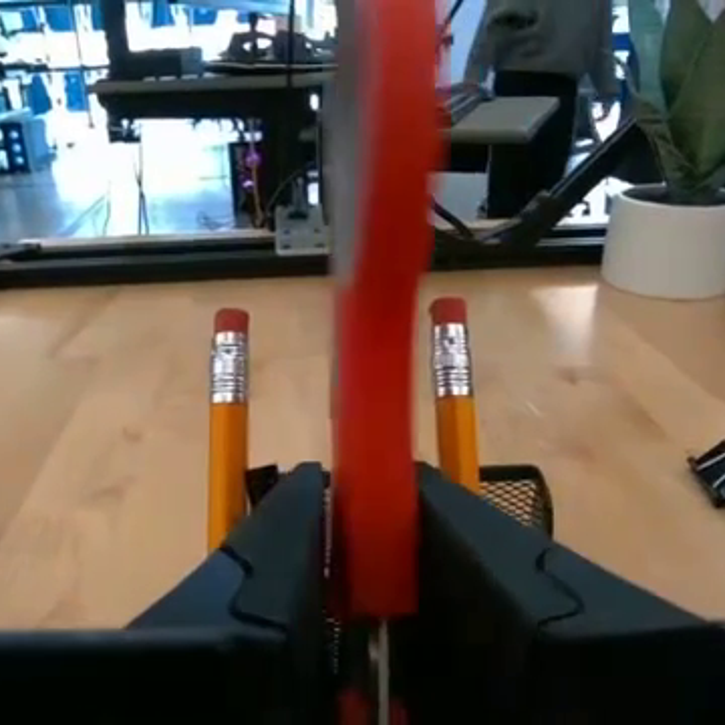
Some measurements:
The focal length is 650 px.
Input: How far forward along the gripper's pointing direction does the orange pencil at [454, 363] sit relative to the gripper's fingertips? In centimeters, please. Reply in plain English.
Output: The orange pencil at [454, 363] lies ahead of the gripper tips, along the gripper axis, by 1.9 centimeters.
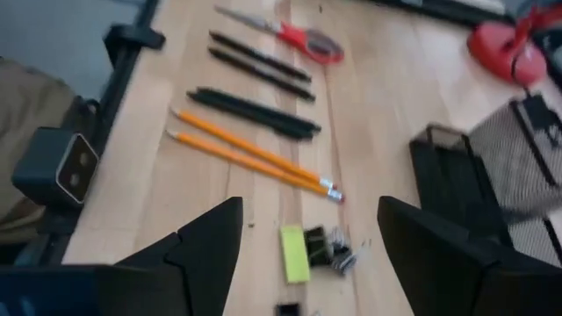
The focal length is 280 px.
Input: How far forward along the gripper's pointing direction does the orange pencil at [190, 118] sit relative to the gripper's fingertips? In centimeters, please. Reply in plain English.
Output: The orange pencil at [190, 118] lies ahead of the gripper tips, along the gripper axis, by 19.4 centimeters.
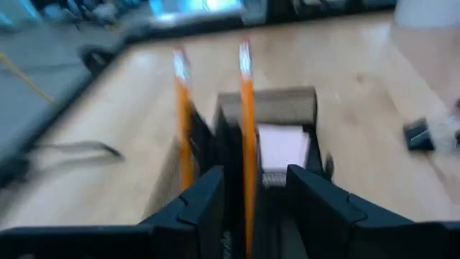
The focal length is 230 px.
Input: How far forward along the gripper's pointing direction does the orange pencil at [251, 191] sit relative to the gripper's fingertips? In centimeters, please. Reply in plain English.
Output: The orange pencil at [251, 191] lies ahead of the gripper tips, along the gripper axis, by 1.7 centimeters.
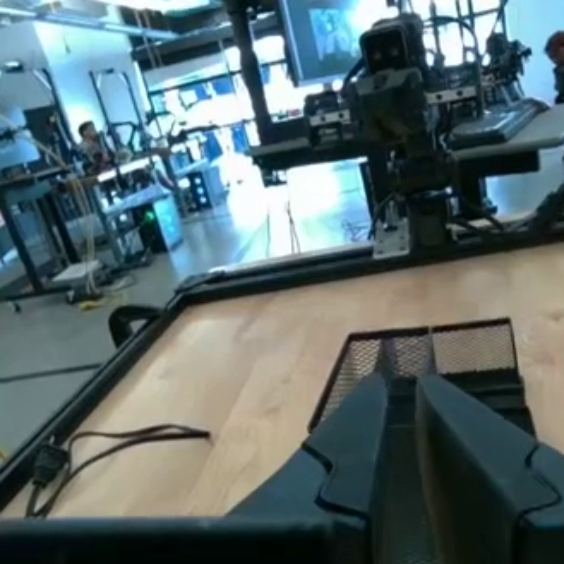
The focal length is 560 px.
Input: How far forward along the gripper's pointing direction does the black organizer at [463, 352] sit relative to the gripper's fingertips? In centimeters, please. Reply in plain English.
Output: The black organizer at [463, 352] lies ahead of the gripper tips, along the gripper axis, by 32.8 centimeters.
